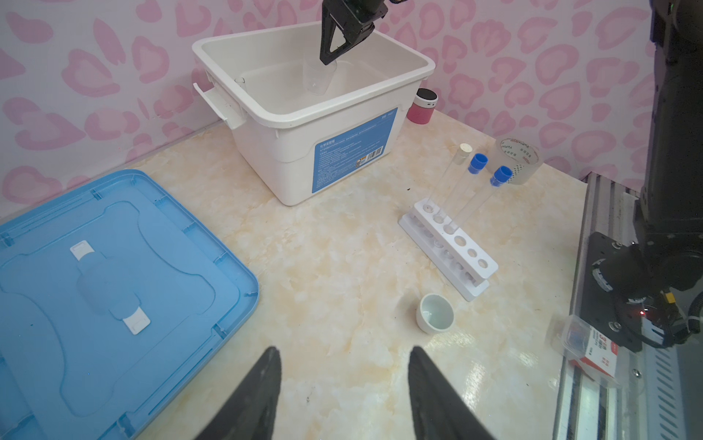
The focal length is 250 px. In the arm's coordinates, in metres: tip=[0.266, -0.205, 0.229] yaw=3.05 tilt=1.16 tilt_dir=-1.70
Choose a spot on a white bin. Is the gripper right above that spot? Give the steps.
White bin: pixel (304, 141)
Spot straight below the gripper: (318, 410)
Error right in the image ≈ -0.038 m
Error up in the image ≈ 0.257 m
Image right, in the arm's axes = (cos(yaw), sin(yaw)) = (cos(3.05), sin(3.05)) = (-0.996, 0.091)
Image up, in the arm's axes = (-sin(yaw), cos(yaw)) = (-0.091, -0.996)
Move = error right × image right + error up × image up = -0.038 × (-0.996, 0.091) + 0.257 × (-0.091, -0.996) = (0.014, -0.259) m
Goal = tip + move = (0.266, -0.205) + (0.014, -0.259) = (0.280, -0.464) m
Distance to move = √(0.014² + (-0.259)²) = 0.259 m
Lined up (within 0.02 m)? 0.259 ≥ 0.02, so no
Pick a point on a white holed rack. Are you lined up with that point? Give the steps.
White holed rack: pixel (465, 263)
Spot straight below the gripper: (318, 410)
Error right in the image ≈ 0.193 m
Error up in the image ≈ 0.151 m
Image right, in the arm's axes = (cos(yaw), sin(yaw)) = (cos(3.05), sin(3.05)) = (-0.996, 0.091)
Image up, in the arm's axes = (-sin(yaw), cos(yaw)) = (-0.091, -0.996)
Move = error right × image right + error up × image up = 0.193 × (-0.996, 0.091) + 0.151 × (-0.091, -0.996) = (-0.206, -0.133) m
Goal = tip + move = (0.266, -0.205) + (-0.206, -0.133) = (0.060, -0.338) m
Distance to move = √((-0.206)² + (-0.133)²) = 0.245 m
Lined up (within 0.02 m)? 0.245 ≥ 0.02, so no
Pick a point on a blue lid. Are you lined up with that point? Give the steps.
Blue lid: pixel (128, 294)
Spot straight below the gripper: (318, 410)
Error right in the image ≈ -0.244 m
Error up in the image ≈ 0.109 m
Image right, in the arm's axes = (cos(yaw), sin(yaw)) = (cos(3.05), sin(3.05)) = (-0.996, 0.091)
Image up, in the arm's axes = (-sin(yaw), cos(yaw)) = (-0.091, -0.996)
Move = error right × image right + error up × image up = -0.244 × (-0.996, 0.091) + 0.109 × (-0.091, -0.996) = (0.233, -0.131) m
Goal = tip + move = (0.266, -0.205) + (0.233, -0.131) = (0.499, -0.336) m
Distance to move = √(0.233² + (-0.131)²) = 0.267 m
Lined up (within 0.02 m)? 0.267 ≥ 0.02, so no
